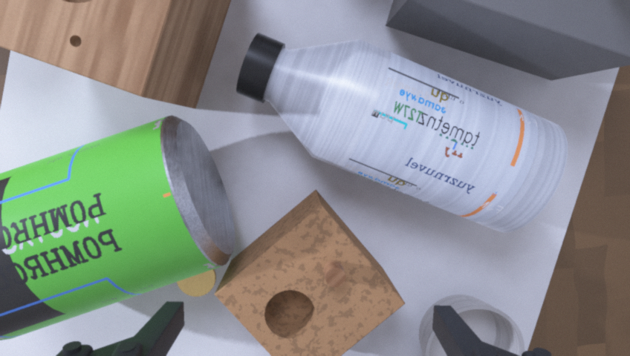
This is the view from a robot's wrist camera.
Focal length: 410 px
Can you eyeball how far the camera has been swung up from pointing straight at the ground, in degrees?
7°
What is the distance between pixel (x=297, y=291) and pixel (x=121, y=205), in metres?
0.093m
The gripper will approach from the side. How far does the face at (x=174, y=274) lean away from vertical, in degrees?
38°
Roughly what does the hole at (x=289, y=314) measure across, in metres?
0.023m
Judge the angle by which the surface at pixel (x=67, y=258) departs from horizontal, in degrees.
7°
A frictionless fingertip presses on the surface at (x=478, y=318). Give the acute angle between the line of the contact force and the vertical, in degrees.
0°
